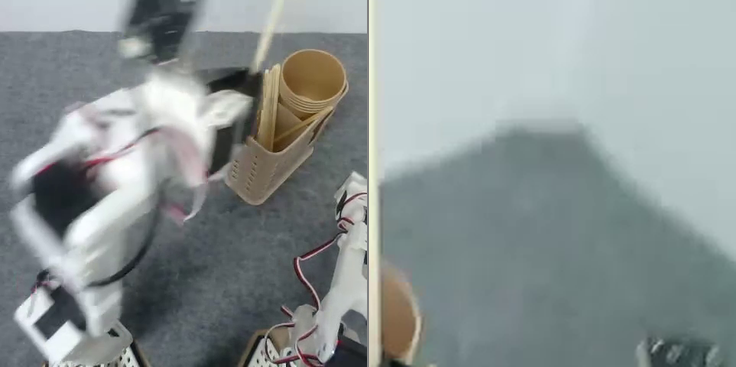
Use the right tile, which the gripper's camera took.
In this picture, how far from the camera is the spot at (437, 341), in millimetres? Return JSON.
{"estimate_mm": 556}

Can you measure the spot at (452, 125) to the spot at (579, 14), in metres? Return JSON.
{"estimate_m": 0.153}

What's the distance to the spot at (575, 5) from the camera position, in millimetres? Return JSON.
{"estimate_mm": 734}

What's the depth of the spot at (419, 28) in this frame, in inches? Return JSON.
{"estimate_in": 24.0}

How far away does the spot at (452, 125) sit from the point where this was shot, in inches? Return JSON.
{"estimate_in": 27.9}

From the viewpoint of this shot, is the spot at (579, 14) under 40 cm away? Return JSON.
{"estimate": false}

